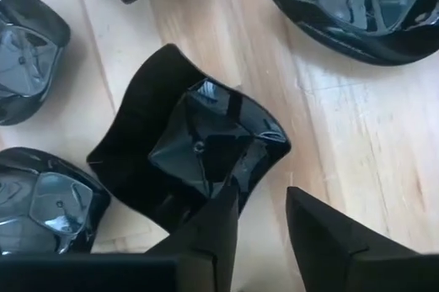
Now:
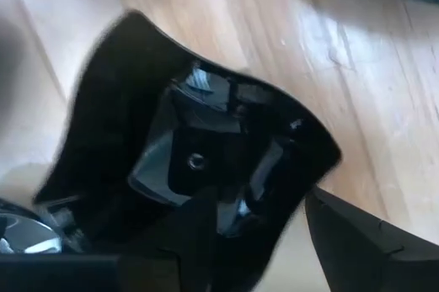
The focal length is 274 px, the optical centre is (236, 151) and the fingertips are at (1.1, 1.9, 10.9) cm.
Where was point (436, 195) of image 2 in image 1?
[363, 186]
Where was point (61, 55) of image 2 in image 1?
[111, 62]
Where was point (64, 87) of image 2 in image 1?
[110, 85]
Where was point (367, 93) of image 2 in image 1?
[321, 112]
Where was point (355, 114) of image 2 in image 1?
[312, 125]
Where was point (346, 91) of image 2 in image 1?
[307, 108]
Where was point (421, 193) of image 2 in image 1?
[353, 183]
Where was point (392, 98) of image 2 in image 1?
[337, 117]
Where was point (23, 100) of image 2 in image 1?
[78, 90]
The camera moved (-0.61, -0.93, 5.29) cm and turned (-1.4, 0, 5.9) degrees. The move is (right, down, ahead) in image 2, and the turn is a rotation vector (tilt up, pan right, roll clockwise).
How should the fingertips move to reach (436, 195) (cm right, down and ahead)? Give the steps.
Match in image 1: (363, 186)
Lens distortion: small
Without the rotation = (363, 186) rotated by (1.4, 0, -5.9) degrees = (365, 166)
Parallax in x = 365 - 436 = -71 px
Pixels from centre = 365 - 236 = 129 px
Depth = (focal length × move right - pixels from centre × move ahead) / parallax = (274 × (-0.61) - 129 × 5.29) / (-71) = (-167.14 - 682.41) / (-71) = -849.55 / (-71) = 12.0 cm
Right of the camera = (x - centre x) × depth / focal length = (436 - 236) × 12.0 / 274 = 8.8 cm
Down from the camera = (y - centre y) × depth / focal length = (195 - 151) × 12.0 / 274 = 1.9 cm
From the fingertips = (right, down, depth) - fingertips = (8.8, 1.9, 12.0) - (1.1, 1.9, 10.9) = (7.7, 0.0, 1.1) cm
Would the fingertips close on that exact spot? no
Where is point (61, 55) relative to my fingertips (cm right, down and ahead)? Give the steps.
Match in image 1: (111, 62)
Lens distortion: small
Without the rotation = (111, 62) rotated by (1.4, 0, -5.9) degrees = (101, 68)
Parallax in x = 101 - 61 = 40 px
Pixels from centre = 101 - 236 = -135 px
Depth = (focal length × move right - pixels from centre × move ahead) / parallax = (274 × (-0.61) - (-135) × 5.29) / 40 = (-167.14 - (-714.15)) / 40 = 547.01 / 40 = 13.7 cm
Right of the camera ≈ -8.9 cm
Down from the camera ≈ -4.9 cm
From the fingertips = (right, down, depth) - fingertips = (-8.9, -4.9, 13.7) - (1.1, 1.9, 10.9) = (-10.0, -6.8, 2.8) cm
Would the fingertips close on that exact spot? no
